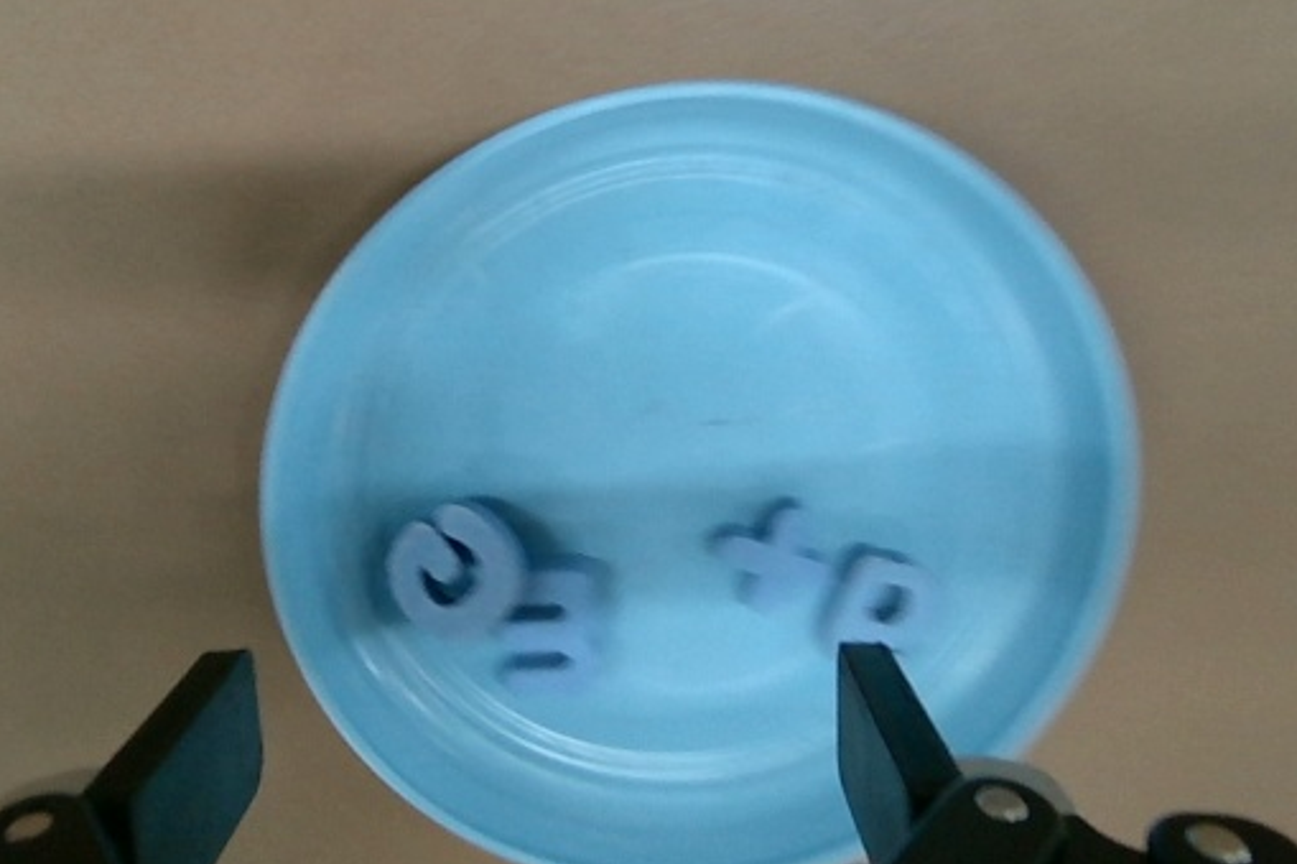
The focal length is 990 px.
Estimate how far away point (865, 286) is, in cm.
23.3
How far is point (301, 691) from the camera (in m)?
0.255
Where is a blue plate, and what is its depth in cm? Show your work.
Position in the image: (676, 309)
Endpoints: (332, 716), (1060, 246)
Size in the image = sqrt((1060 - 332)^2 + (716 - 246)^2) = 867 px
True size: about 19.6 cm
Distance = focal length * true size / size in the image = 990 * 19.6 / 867 = 22.4 cm
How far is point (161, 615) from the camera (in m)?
0.248
